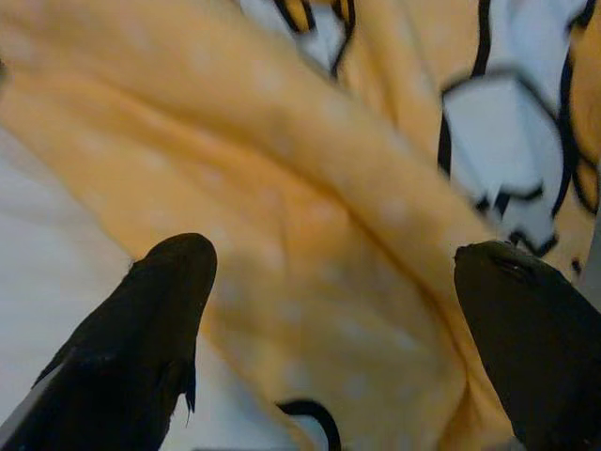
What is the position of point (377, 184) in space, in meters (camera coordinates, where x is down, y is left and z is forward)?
(-0.018, -0.028, 0.148)

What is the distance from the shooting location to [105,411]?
2.32 inches

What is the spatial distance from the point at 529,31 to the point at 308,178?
14.2 cm

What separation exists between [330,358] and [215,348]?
1.89 inches

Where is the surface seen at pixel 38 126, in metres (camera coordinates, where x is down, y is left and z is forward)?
(-0.049, 0.124, 0.176)

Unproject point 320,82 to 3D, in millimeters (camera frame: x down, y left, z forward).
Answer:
(-58, -6, 147)

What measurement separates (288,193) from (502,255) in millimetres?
96

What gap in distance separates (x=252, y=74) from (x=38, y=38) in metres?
0.098

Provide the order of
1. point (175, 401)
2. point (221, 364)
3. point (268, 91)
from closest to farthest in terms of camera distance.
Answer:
point (175, 401) → point (268, 91) → point (221, 364)

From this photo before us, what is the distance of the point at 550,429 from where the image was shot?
0.221 feet

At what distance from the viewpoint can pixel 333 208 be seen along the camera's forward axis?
164 mm

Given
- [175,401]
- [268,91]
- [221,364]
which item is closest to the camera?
[175,401]

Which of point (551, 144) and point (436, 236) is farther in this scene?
point (551, 144)

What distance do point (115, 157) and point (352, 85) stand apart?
4.46 inches

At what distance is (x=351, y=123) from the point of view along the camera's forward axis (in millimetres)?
147

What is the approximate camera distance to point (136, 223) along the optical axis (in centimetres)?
16.3

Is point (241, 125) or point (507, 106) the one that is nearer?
point (241, 125)

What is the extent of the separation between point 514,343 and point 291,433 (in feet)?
0.378

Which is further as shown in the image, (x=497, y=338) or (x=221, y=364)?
(x=221, y=364)

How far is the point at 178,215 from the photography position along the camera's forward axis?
16.3 cm

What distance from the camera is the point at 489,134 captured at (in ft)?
0.589

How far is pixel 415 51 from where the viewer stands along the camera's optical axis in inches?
7.33

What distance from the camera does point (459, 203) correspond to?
0.495 feet
